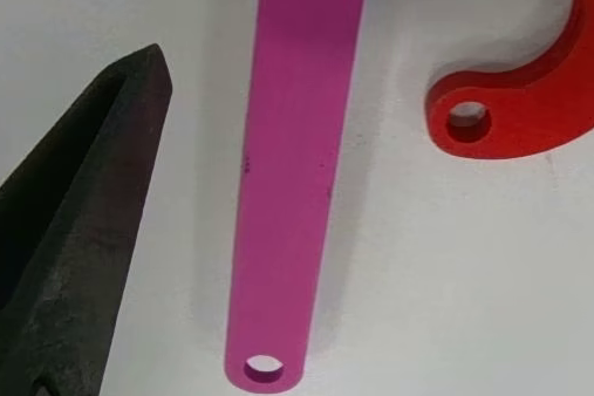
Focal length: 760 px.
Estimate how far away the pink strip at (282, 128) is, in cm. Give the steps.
Actual size ~ 1.9 cm
Endpoints: (247, 125), (341, 135)
Size in pixels = sqrt((341 - 247)**2 + (135 - 125)**2) = 95 px
Depth = focal length * actual size / size in pixels = 760 * 1.9 / 95 = 15.2 cm
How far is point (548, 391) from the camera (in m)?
0.211
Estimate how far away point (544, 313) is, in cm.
19.7
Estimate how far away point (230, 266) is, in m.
0.184
